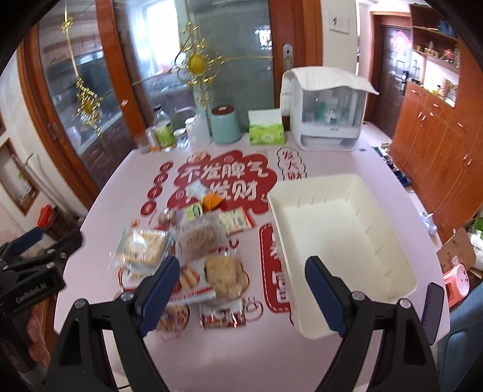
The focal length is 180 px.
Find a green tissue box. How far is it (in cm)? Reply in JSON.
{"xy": [266, 131], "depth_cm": 62.1}
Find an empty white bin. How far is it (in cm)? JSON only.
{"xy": [341, 238], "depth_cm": 37.8}
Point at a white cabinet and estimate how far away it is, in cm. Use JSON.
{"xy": [327, 113], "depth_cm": 50.6}
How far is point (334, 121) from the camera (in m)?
0.511
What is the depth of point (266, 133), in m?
0.622
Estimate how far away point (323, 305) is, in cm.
8.3
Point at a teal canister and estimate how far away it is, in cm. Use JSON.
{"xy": [225, 124], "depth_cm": 62.5}
